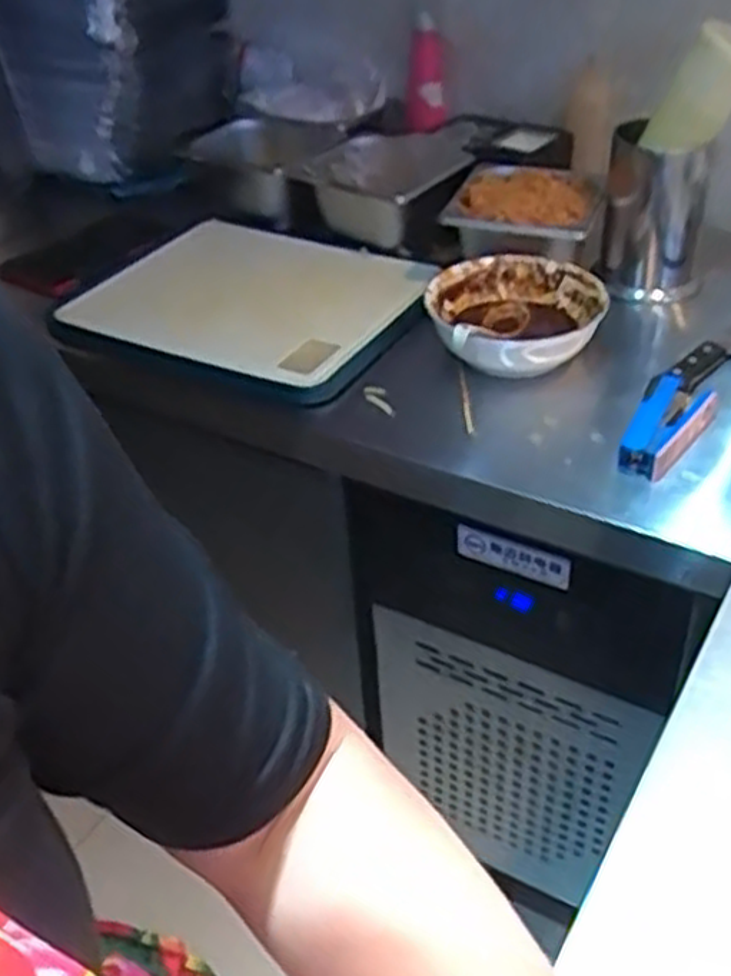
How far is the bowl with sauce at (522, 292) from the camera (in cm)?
96.1
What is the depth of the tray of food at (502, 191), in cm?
103.0
